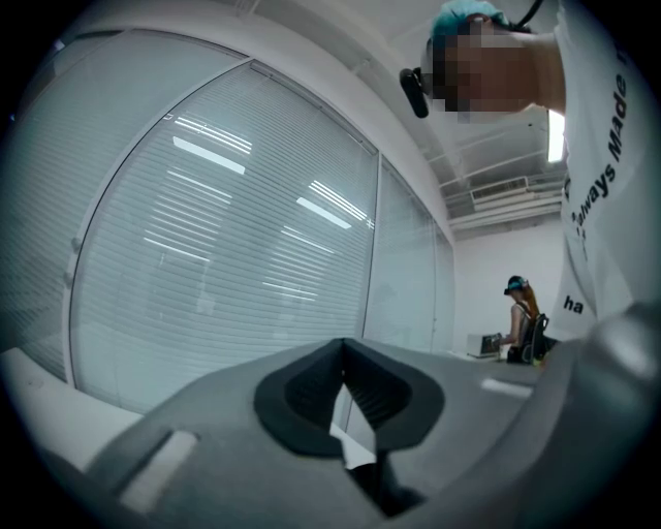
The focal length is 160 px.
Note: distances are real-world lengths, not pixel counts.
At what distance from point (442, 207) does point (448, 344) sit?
2567 mm

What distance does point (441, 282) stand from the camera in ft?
6.589

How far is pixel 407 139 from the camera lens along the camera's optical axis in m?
1.957

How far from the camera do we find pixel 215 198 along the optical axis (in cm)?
52.1

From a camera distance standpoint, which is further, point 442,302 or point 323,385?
point 442,302

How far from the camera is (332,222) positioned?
0.876 metres

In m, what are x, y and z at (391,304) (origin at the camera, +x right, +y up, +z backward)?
(0.468, -0.318, -1.152)

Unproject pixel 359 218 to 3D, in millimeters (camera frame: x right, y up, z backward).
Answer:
(190, 307, -1027)

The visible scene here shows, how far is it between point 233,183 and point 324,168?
556mm

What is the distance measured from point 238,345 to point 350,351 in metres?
0.643

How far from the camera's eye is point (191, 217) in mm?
465

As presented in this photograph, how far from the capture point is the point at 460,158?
202.5 cm

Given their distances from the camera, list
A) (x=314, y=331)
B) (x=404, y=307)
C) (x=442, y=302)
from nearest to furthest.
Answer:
(x=314, y=331)
(x=404, y=307)
(x=442, y=302)

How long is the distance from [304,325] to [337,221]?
60.2cm

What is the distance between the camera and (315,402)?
0.070 meters

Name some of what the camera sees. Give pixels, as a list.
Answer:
- person [522,316]

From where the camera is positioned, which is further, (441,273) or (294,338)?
(441,273)

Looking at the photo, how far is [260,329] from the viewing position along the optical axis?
589 mm
